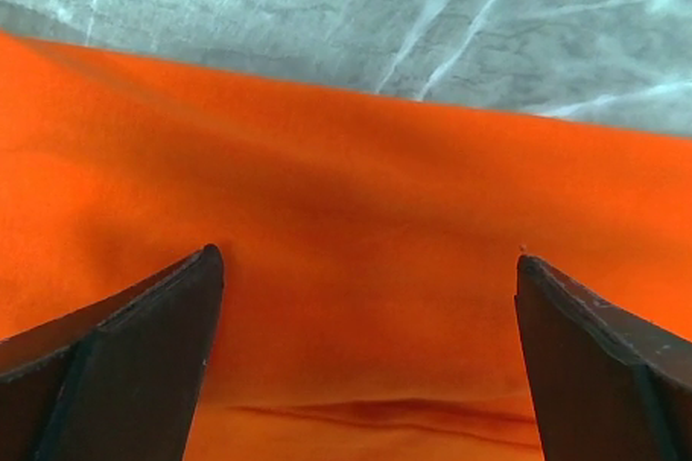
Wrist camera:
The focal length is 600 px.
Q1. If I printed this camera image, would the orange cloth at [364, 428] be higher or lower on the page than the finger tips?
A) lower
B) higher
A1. A) lower

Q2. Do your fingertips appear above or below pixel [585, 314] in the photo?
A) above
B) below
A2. A) above

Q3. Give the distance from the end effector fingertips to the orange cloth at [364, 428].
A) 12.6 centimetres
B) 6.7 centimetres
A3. B) 6.7 centimetres

